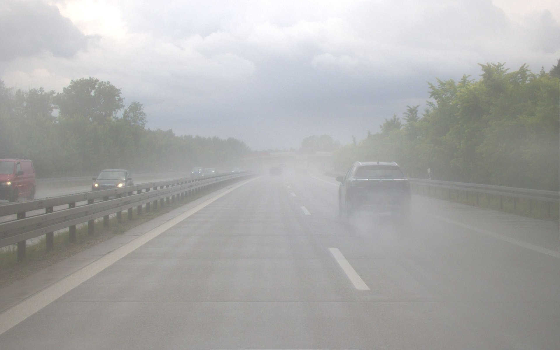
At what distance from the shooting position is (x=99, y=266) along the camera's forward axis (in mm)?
14390

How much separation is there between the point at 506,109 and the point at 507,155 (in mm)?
2205

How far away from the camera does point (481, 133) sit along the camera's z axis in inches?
2060

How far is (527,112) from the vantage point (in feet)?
149

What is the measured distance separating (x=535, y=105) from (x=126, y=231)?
92.8 ft

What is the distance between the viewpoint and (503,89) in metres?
46.1

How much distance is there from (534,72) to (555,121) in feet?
22.6

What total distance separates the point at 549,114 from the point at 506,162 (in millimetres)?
9446

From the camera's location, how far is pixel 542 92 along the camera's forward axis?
45098 millimetres

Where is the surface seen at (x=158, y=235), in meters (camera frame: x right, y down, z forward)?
(-2.50, 1.33, 20.96)

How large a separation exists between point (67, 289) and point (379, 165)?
13.9m

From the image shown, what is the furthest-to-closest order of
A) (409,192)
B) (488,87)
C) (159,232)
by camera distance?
(488,87) > (409,192) > (159,232)

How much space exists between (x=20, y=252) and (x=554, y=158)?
25910 mm

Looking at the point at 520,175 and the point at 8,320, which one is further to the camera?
the point at 520,175

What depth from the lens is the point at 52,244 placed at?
63.1ft

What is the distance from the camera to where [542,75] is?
1770 inches

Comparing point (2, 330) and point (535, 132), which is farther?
point (535, 132)

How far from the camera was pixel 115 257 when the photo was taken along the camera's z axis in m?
15.5

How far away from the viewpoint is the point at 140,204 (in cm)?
2504

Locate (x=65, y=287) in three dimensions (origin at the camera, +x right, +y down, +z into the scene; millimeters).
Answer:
(-2571, 1390, 12074)

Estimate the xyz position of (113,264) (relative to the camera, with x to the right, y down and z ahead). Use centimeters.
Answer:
(-244, 138, 1483)

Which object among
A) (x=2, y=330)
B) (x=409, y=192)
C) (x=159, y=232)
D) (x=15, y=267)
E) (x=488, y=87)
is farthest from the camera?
(x=488, y=87)

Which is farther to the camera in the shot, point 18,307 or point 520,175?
point 520,175
